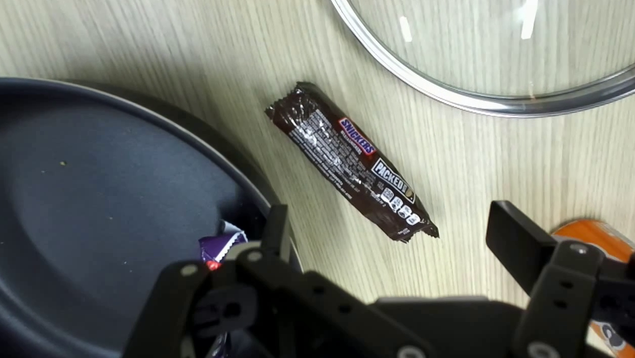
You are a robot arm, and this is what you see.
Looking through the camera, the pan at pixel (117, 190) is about 0.26 meters away.
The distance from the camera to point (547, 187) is 0.26 meters.
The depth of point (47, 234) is 0.28 meters.
